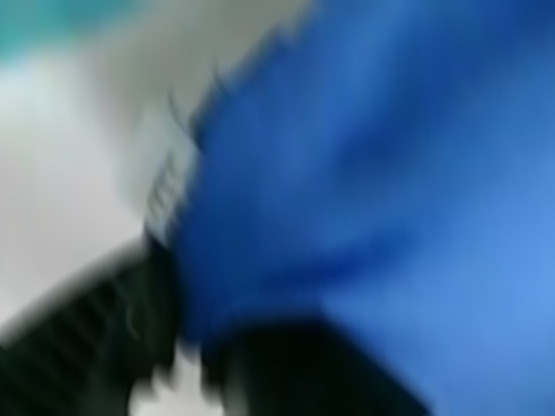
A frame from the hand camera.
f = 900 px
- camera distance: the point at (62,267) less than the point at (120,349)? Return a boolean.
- false
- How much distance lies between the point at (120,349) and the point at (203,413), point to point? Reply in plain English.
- I get 13.8 cm.
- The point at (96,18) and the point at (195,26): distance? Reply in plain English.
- About 2.3 cm, straight-line.
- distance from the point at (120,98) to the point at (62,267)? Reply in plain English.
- ~4.8 cm
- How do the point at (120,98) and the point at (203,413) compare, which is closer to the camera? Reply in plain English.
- The closer one is the point at (120,98).
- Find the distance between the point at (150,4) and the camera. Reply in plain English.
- 20.1 cm.
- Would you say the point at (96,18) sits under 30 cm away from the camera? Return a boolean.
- true
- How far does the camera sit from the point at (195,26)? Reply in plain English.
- Around 20.4 cm.
